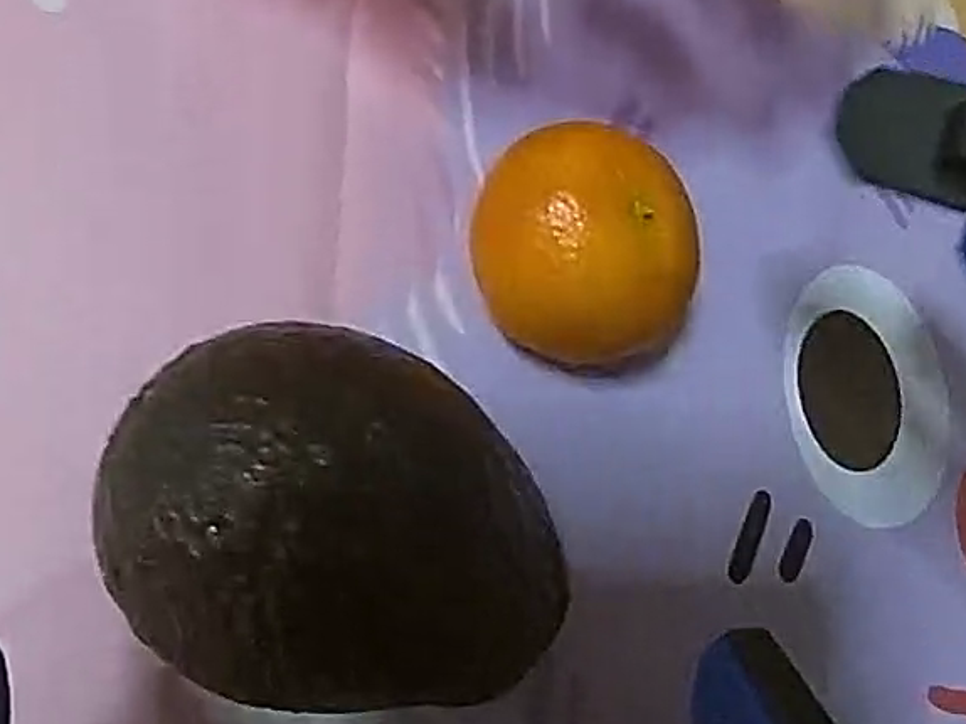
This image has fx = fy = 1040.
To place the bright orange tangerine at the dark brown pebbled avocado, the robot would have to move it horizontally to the left in the image.
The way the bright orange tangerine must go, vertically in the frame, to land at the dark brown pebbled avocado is down.
